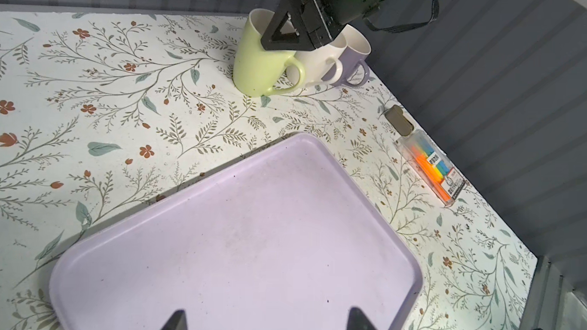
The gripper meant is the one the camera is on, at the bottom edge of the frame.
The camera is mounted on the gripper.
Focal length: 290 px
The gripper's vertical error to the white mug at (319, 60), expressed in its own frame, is 1.0 cm up.
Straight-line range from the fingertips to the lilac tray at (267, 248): 24.8 cm.
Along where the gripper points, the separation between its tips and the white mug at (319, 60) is 43.8 cm.
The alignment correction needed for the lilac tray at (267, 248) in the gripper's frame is 0.5 cm to the right and 15.0 cm down.
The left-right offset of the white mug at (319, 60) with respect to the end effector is 9.4 cm to the right.
